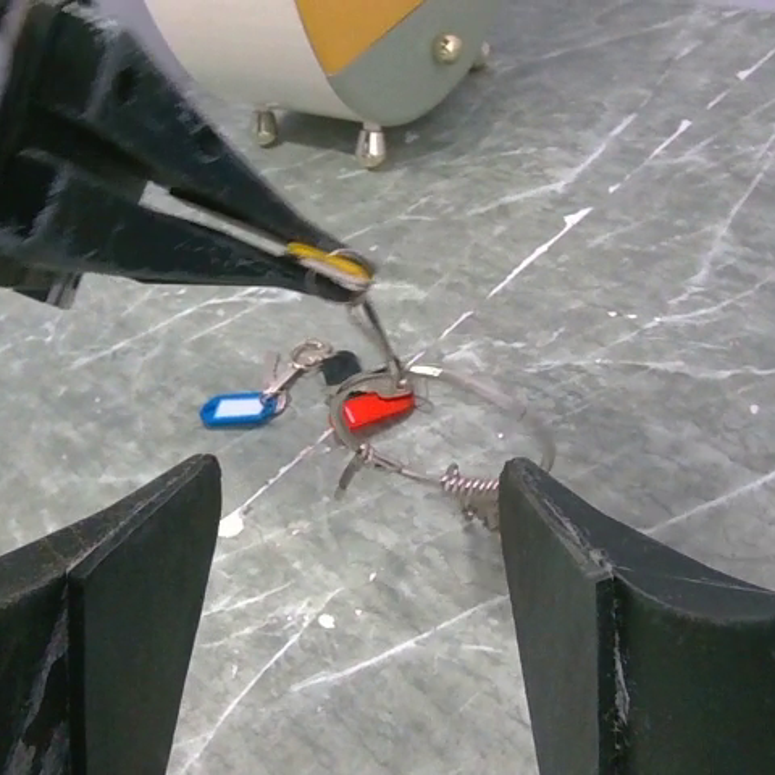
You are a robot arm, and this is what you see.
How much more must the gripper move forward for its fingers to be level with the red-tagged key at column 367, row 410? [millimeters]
about 154 millimeters
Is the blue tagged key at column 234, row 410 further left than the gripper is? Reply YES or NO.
YES
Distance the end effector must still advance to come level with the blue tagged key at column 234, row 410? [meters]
about 0.171 meters
